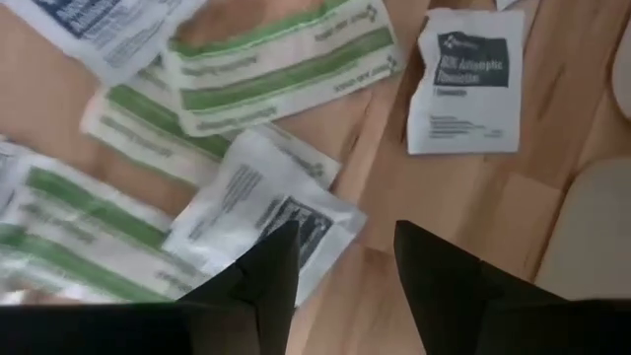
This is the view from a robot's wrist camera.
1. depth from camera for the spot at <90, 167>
about 10.8 centimetres
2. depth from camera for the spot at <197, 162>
about 11.0 centimetres
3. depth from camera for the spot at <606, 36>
about 13.6 centimetres
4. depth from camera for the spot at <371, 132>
about 12.2 centimetres
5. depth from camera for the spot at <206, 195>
about 11.2 centimetres
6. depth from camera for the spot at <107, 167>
about 10.8 centimetres
